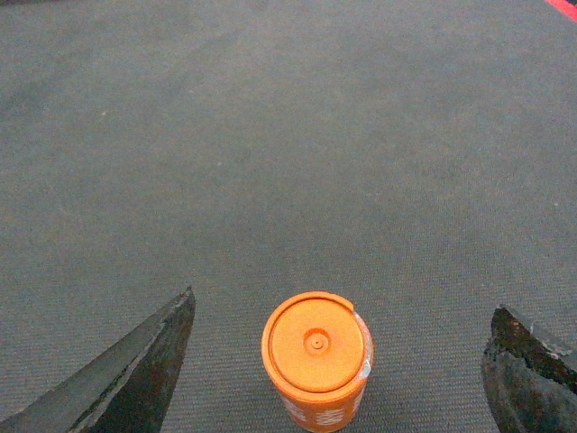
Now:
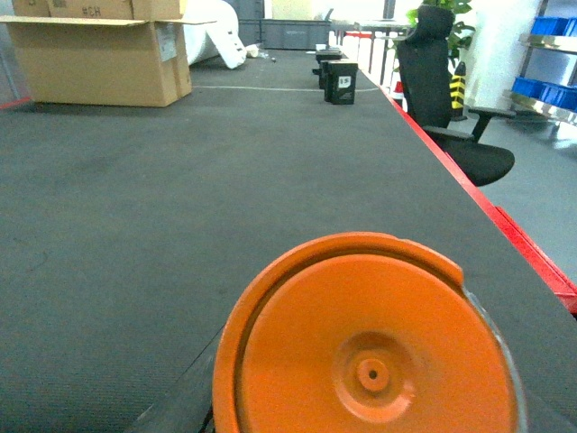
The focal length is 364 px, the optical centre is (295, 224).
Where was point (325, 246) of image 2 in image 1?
moved
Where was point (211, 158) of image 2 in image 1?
[206, 63]
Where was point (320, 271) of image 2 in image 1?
moved
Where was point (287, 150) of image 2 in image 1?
[321, 32]
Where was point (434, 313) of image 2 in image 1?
moved
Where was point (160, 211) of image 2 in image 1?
[145, 190]
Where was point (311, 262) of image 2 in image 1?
moved
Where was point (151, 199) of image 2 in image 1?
[126, 164]
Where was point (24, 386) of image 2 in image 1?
out of view
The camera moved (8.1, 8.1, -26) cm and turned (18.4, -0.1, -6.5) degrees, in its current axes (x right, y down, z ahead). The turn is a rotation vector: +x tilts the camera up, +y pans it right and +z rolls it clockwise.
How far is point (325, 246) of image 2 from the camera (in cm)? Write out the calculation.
In image 1: it moved, so can't triangulate
Depth ~ 6.8 cm
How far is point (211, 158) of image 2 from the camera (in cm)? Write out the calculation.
In image 1: (206, 63)
Lens distortion: small
Corrected for the turn = (206, 63) rotated by (-18.4, 0.1, 6.5) degrees = (225, 181)
Parallax in y = 181 - 158 = 23 px
Pixels from centre = 181 - 224 = -43 px
Depth = (focal length * move down - pixels from centre * move ahead) / parallax = (364 * 8.1 - (-43) * (-26)) / 23 = (2948.4 - 1118) / 23 = 1830.4 / 23 = 79.6 cm
